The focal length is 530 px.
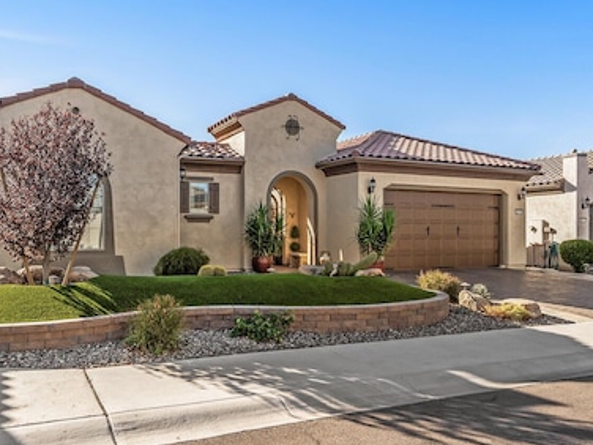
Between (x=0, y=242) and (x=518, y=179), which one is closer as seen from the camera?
(x=0, y=242)

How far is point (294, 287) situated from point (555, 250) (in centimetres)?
1430

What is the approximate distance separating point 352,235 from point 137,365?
10657 millimetres

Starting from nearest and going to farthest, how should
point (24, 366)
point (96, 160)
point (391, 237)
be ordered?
point (24, 366) < point (96, 160) < point (391, 237)

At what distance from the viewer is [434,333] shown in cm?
923

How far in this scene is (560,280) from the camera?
656 inches

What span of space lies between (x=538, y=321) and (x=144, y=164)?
389 inches

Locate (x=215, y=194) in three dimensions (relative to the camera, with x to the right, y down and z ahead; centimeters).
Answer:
(-249, -84, 1606)

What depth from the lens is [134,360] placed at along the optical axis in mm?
6869

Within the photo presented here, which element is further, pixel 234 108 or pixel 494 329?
pixel 234 108

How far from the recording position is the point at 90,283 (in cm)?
865

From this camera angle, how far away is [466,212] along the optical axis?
61.1 ft

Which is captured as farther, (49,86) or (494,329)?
(49,86)

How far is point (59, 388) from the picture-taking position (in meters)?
5.58

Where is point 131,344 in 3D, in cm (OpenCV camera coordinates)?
(-229, 170, 724)

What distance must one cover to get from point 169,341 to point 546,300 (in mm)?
9396

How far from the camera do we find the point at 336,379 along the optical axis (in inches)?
249

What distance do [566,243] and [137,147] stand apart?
49.0 ft

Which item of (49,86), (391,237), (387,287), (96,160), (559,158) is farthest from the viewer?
(559,158)

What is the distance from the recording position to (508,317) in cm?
1042

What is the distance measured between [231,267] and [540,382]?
415 inches

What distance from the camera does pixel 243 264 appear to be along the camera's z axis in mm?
16262

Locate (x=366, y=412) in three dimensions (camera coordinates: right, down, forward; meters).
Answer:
(0.70, 1.94, 5.50)
